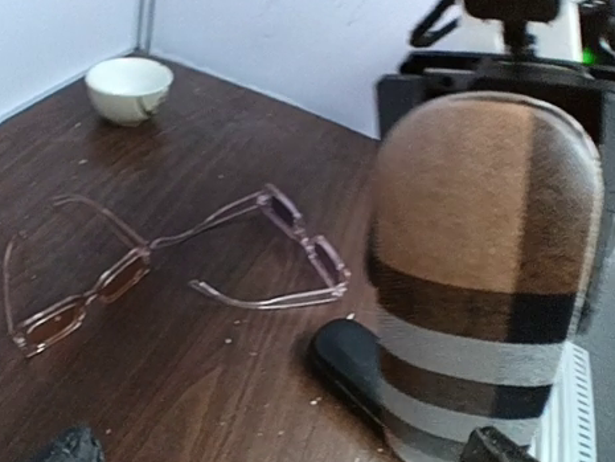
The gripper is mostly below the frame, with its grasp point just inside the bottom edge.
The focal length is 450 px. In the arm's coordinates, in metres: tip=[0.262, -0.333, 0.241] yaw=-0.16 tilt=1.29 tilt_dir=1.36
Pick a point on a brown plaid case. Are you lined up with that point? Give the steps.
Brown plaid case: at (491, 184)
Going straight down, the gripper lands: below the picture
Gap right in the picture ≈ 0.039 m
Gap up in the picture ≈ 0.044 m
Picture right, in the arm's axes = (cos(yaw), sin(yaw)) = (cos(-0.16), sin(-0.16)) = (0.987, -0.159)
Picture up, in the arm's axes = (-sin(yaw), cos(yaw)) = (0.159, 0.987)
Move = gap right × picture right + gap up × picture up = 0.039 × (0.987, -0.159) + 0.044 × (0.159, 0.987) = (0.045, 0.037) m
New position = tip + move = (0.262, -0.333) + (0.045, 0.037) = (0.307, -0.296) m
Length of the move = √(0.045² + 0.037²) = 0.058 m
Lined up (within 0.02 m)? 0.058 ≥ 0.02, so no
